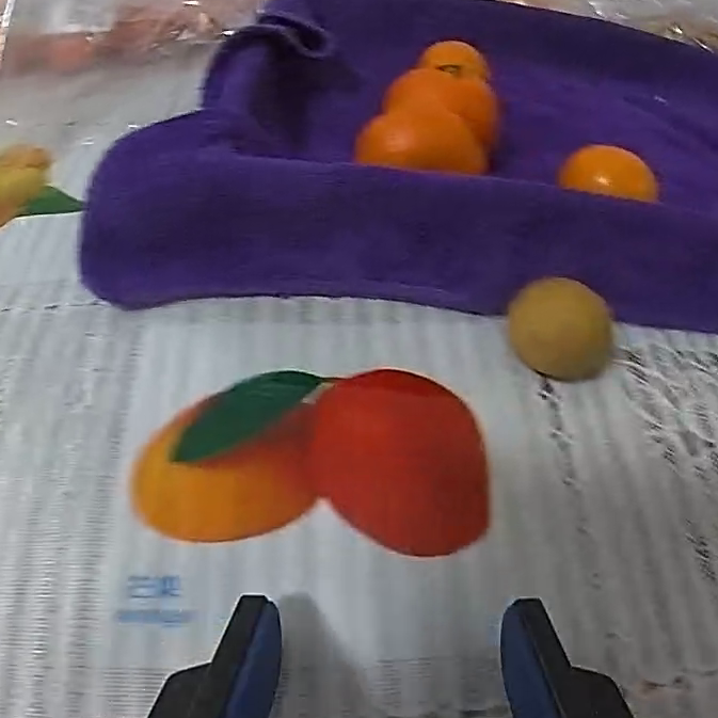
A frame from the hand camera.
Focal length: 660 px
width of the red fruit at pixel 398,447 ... 4.2 cm.
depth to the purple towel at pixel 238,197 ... 16.0 cm.
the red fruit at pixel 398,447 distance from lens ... 15.5 cm.
